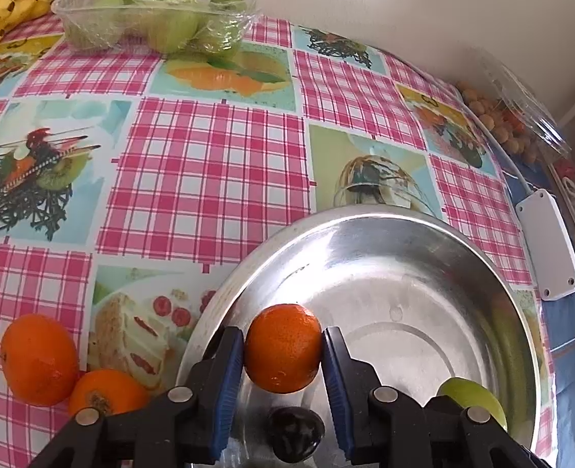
Question: Ranking pixel (x=337, y=12) and pixel (x=223, y=169) by distance from the camera, which comes out farther? Tell me briefly.
Answer: Checking pixel (x=337, y=12) against pixel (x=223, y=169), the farther from the camera turns out to be pixel (x=337, y=12).

Question: How far back from pixel (x=27, y=219) is pixel (x=503, y=318) along the optical axis, in inches? Tell me briefly.
Answer: Taking pixel (x=27, y=219) as the reference, pixel (x=503, y=318) is farther away by 1.7 inches.

Question: Determine whether pixel (x=161, y=353) is located at a distance greater than 10 inches from the camera. Reply YES or NO.
Answer: NO

Question: How far from the camera would you say pixel (x=348, y=264) is, in inches? Tell me briefly.
Answer: Seen from the camera, pixel (x=348, y=264) lies at a depth of 6.9 inches.

Question: Please report the distance between the lens and pixel (x=262, y=226). Use inches. Tell me briefly.
Answer: From the viewpoint of this photo, pixel (x=262, y=226) is 7.1 inches away.

Question: Any idea how far pixel (x=503, y=318) is from pixel (x=262, y=226), in inches? Tell me briefly.
Answer: distance from pixel (x=503, y=318) to pixel (x=262, y=226) is roughly 7.0 inches

